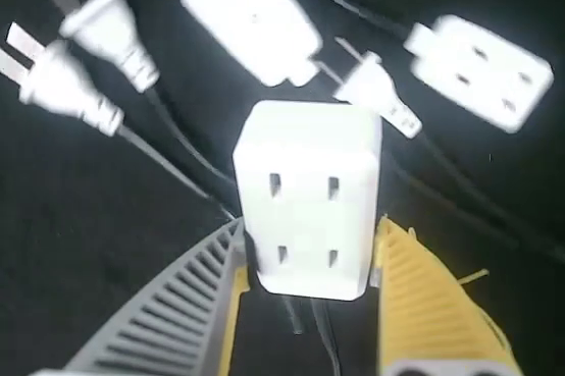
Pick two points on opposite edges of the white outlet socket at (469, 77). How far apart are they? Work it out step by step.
True span: about 3.0 cm
Endpoints: (456, 103), (494, 33)
Span in the image = sqrt((494 - 456)^2 + (103 - 33)^2) = 80 px
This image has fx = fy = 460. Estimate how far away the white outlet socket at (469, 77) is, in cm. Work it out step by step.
Distance from the camera = focal length * true span / span in the image = 460 * 3.0 / 80 = 17.2 cm
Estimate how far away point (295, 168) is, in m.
0.106
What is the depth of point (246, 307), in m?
0.236
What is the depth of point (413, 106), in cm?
19.7
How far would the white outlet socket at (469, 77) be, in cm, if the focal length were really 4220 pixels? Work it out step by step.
Distance from the camera = focal length * true span / span in the image = 4220 * 3.0 / 80 = 158.2 cm
